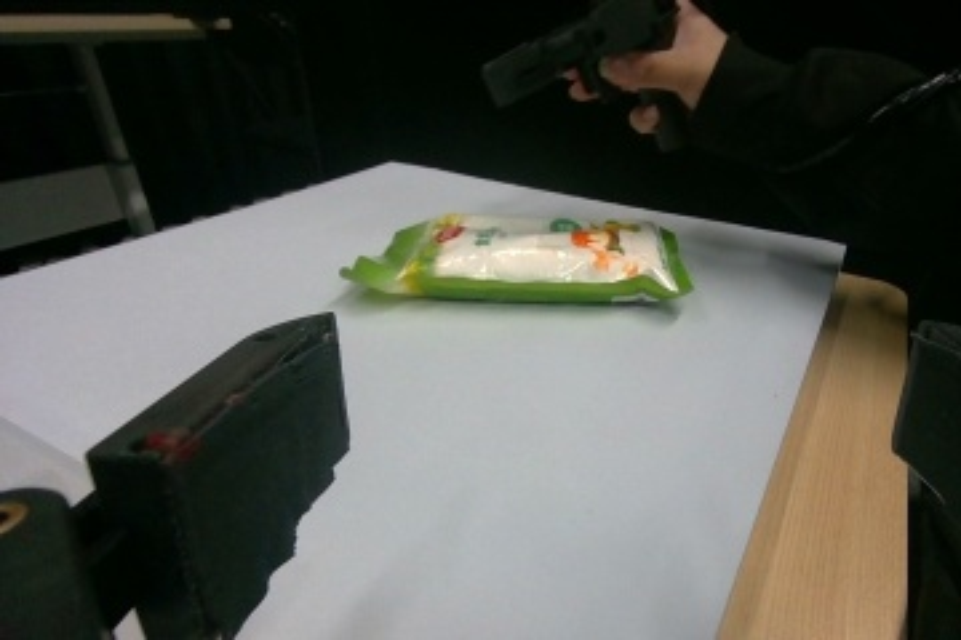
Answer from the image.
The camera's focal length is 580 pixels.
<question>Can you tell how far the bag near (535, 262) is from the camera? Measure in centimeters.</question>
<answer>roughly 37.5 cm</answer>
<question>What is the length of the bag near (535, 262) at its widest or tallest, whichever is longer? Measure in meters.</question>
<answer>roughly 0.206 m</answer>
